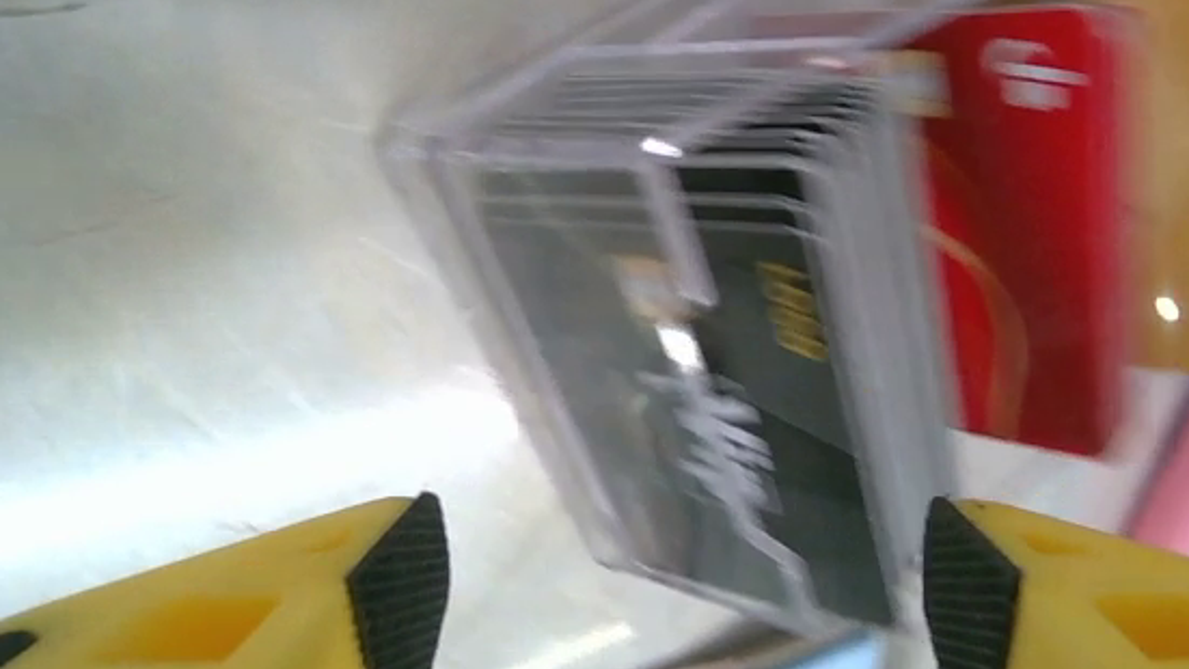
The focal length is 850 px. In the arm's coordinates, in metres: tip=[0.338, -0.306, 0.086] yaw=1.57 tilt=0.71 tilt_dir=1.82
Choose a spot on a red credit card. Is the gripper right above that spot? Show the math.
Red credit card: pixel (1023, 160)
Spot straight below the gripper: (432, 347)
Error right in the picture ≈ 0.067 m
Error up in the picture ≈ 0.033 m
Picture right, in the arm's axes = (cos(yaw), sin(yaw)) = (cos(1.57), sin(1.57)) = (0.001, 1.000)
Picture up, in the arm's axes = (-sin(yaw), cos(yaw)) = (-1.000, 0.001)
Move = error right × picture right + error up × picture up = 0.067 × (0.001, 1.000) + 0.033 × (-1.000, 0.001) = (-0.033, 0.067) m
Goal = tip + move = (0.338, -0.306) + (-0.033, 0.067) = (0.305, -0.239) m
Length of the move = √((-0.033)² + 0.067²) = 0.075 m
Lined up (within 0.02 m)? 0.075 ≥ 0.02, so no
